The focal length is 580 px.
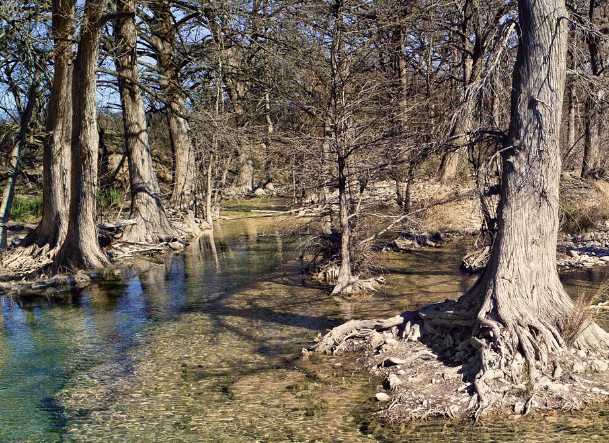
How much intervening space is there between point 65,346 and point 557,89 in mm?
8105

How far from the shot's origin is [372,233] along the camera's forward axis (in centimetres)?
1428

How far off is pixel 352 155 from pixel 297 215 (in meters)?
3.31

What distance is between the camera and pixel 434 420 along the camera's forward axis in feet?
19.5

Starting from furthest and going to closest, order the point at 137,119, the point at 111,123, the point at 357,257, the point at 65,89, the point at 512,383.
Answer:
the point at 111,123, the point at 137,119, the point at 65,89, the point at 357,257, the point at 512,383

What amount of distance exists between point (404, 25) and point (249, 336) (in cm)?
918

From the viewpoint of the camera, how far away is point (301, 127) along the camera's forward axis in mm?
11012

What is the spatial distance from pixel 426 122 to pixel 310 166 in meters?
3.50

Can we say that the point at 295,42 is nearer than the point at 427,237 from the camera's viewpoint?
Yes

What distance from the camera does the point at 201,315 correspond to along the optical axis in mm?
10704

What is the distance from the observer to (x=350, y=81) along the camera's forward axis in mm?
10750

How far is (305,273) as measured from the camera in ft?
44.2

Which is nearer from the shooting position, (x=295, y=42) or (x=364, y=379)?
(x=364, y=379)

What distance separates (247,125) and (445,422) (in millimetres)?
16884

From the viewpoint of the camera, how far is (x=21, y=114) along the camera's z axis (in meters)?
16.7

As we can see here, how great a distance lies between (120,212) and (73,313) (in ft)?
29.4

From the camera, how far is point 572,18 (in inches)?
275

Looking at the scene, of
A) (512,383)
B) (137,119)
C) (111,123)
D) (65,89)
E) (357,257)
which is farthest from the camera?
(111,123)

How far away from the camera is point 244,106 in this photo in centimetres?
2107

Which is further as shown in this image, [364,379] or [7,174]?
[7,174]

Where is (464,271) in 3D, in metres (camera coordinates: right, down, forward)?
(3.57, 1.12, 12.96)

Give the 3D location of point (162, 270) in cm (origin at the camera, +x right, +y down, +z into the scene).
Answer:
(-377, 130, 1544)

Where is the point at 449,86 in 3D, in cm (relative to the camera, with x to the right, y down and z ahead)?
(407, -377, 1625)
